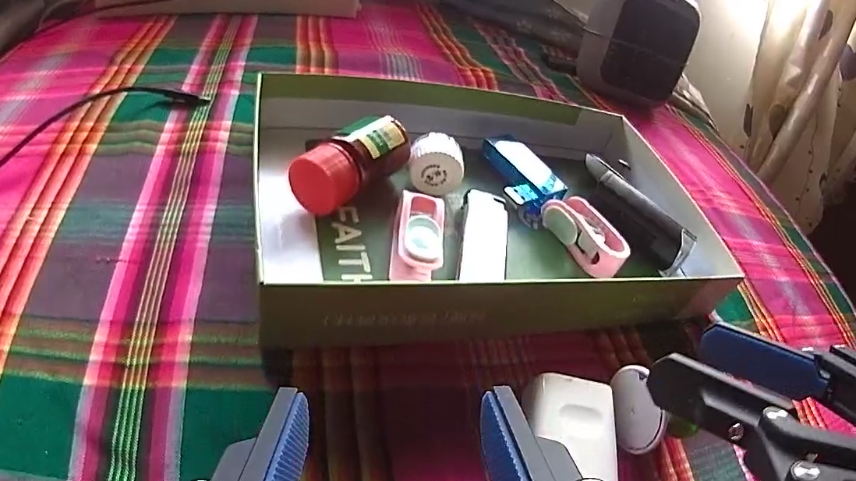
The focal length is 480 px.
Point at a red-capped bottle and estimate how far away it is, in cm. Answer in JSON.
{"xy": [373, 148], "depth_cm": 20.6}
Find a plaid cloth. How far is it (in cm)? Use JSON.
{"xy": [17, 356], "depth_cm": 13.6}
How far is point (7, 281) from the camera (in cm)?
15.5
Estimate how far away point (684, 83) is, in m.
0.493
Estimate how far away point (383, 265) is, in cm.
20.0
